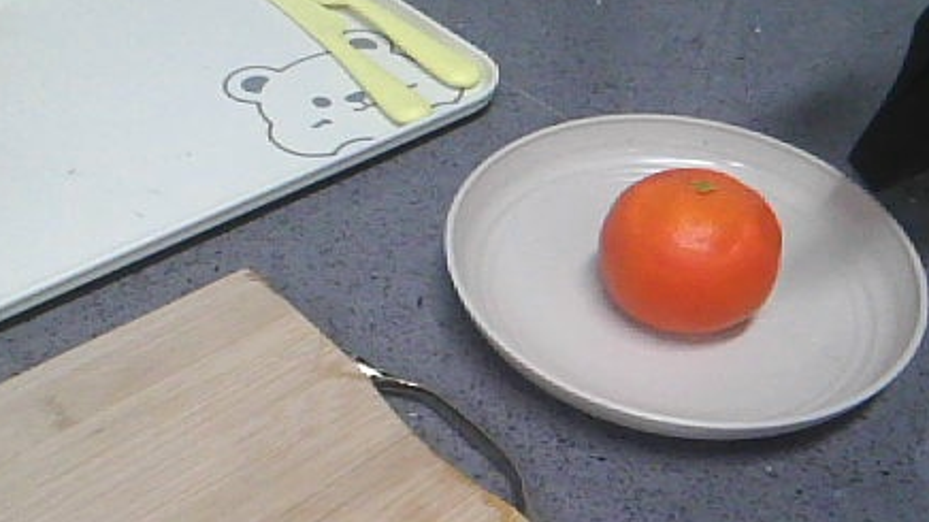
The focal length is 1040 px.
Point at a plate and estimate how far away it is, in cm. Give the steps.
Position in the image: (840, 327)
Edges: (446, 237), (925, 317)
Apparent size = √((925 − 446)² + (317 − 237)²) = 486 px
Physical size ≈ 19.8 cm
Depth = focal length × physical size / apparent size = 1040 × 19.8 / 486 = 42.4 cm
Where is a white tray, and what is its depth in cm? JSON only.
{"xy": [105, 99], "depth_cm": 54.0}
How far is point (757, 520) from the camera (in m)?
0.379
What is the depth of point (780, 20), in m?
0.638
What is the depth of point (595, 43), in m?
0.611
